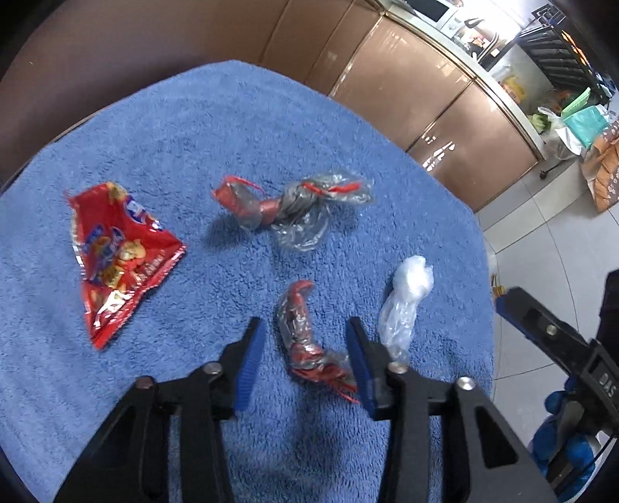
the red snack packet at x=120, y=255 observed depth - 107 millimetres
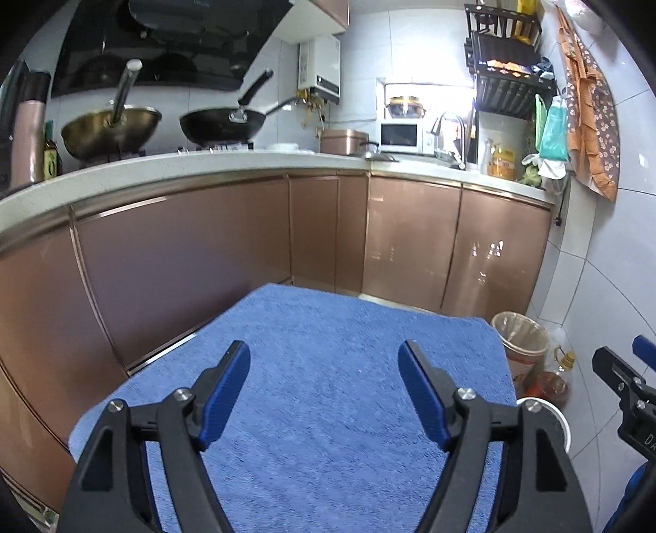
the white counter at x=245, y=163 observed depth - 527 millimetres
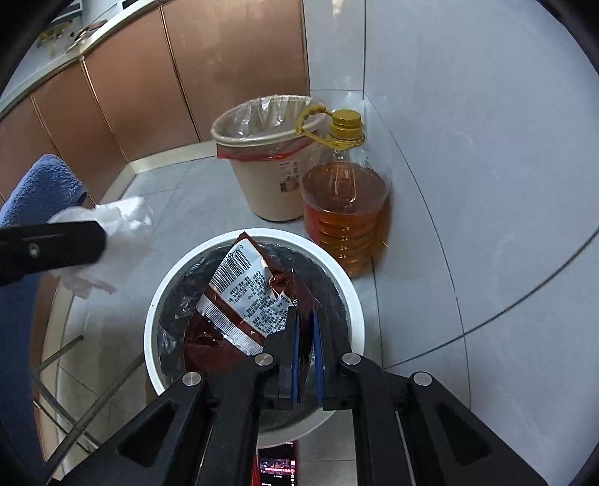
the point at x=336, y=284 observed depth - 238 millimetres
